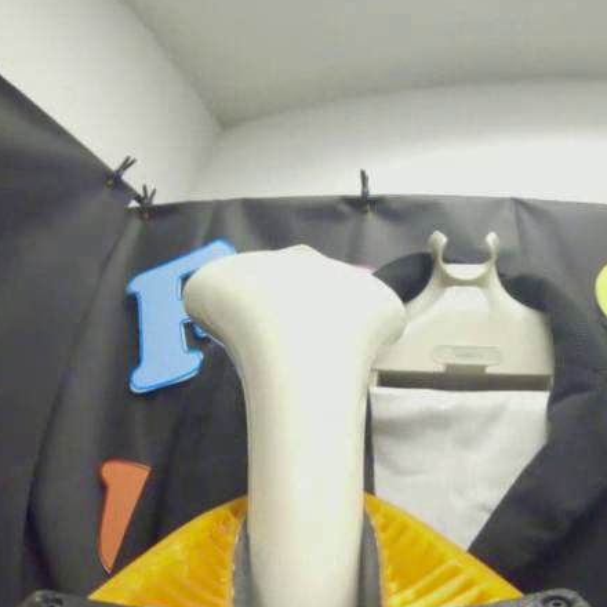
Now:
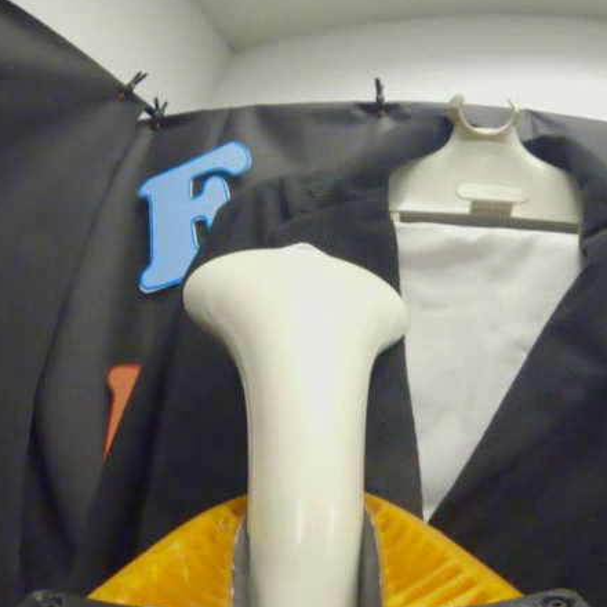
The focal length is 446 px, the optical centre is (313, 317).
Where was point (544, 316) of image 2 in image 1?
[508, 482]
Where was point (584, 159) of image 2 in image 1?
[559, 303]
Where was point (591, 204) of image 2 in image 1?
[562, 362]
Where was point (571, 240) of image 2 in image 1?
[540, 402]
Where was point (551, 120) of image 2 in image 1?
[535, 208]
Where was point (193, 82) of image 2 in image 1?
[182, 168]
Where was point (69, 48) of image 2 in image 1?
[61, 129]
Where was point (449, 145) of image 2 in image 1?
[428, 290]
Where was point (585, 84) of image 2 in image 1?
[569, 159]
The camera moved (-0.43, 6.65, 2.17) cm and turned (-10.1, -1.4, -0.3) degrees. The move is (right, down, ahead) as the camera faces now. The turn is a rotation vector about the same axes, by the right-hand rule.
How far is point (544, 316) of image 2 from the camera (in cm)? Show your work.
In image 1: (508, 482)
Lens distortion: too large to triangulate
Estimated depth ≈ 20.3 cm
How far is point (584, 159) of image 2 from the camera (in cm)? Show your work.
In image 1: (559, 303)
Lens distortion: too large to triangulate
Estimated depth ≈ 25.0 cm
